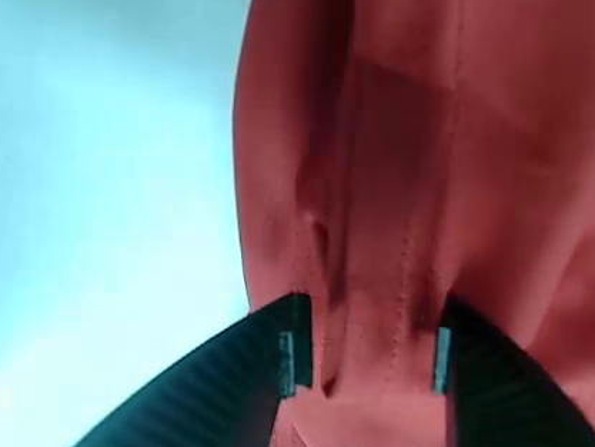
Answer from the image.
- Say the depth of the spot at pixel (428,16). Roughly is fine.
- 5in.
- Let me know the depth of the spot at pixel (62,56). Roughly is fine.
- 6in.
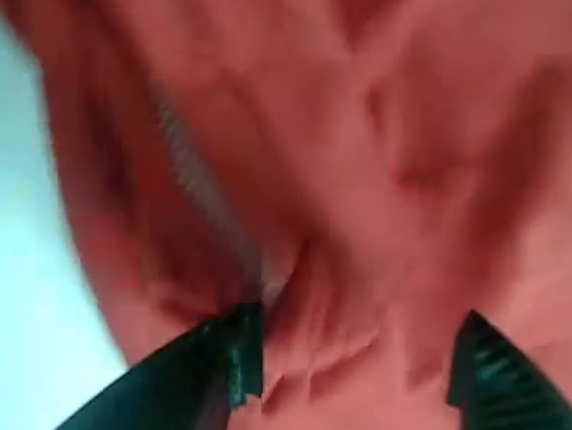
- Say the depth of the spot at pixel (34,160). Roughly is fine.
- 6in.
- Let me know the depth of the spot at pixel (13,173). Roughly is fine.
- 6in.
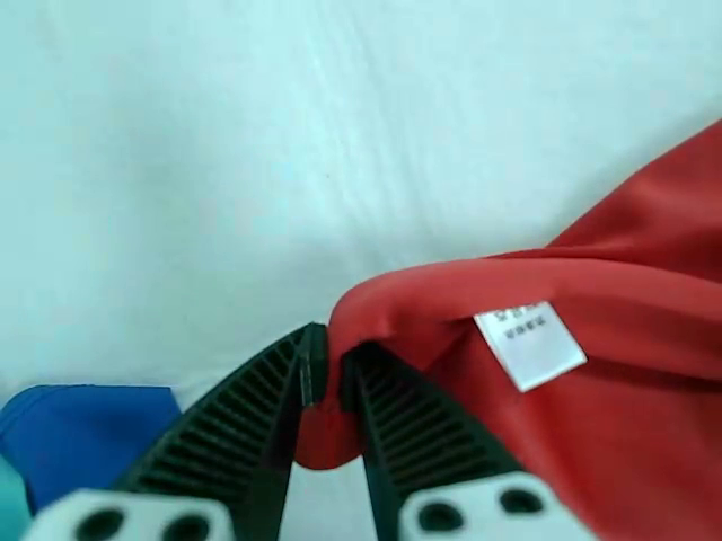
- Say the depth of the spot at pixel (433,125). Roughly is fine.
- 6in.
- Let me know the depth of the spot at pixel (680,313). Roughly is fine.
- 5in.
